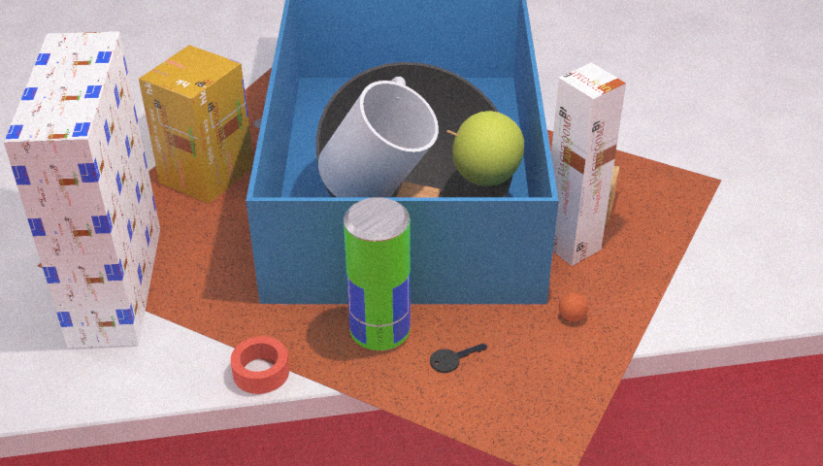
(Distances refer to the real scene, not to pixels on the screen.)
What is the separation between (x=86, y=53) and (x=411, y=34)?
43.6 centimetres

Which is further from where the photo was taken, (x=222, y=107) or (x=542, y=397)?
(x=222, y=107)

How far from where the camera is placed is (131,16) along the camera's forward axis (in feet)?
4.47

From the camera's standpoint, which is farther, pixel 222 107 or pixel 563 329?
pixel 222 107

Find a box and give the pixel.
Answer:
(198, 122)

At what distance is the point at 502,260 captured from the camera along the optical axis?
926mm

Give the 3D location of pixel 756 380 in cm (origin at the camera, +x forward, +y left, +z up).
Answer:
(187.7, -61.0, -26.0)

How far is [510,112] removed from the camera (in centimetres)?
118.8

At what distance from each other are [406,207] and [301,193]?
0.723 feet

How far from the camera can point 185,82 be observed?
1008mm

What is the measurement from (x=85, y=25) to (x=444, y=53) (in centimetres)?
47.0

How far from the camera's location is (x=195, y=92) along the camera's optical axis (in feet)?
3.26

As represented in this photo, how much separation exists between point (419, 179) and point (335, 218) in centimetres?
18.3

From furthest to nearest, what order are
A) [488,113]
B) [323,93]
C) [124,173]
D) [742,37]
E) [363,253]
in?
1. [742,37]
2. [323,93]
3. [488,113]
4. [124,173]
5. [363,253]

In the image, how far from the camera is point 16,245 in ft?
3.36

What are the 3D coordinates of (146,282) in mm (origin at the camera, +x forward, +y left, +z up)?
(964, 241, -45)

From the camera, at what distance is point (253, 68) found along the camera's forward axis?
1.27 m

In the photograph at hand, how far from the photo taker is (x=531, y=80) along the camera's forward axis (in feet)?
3.44
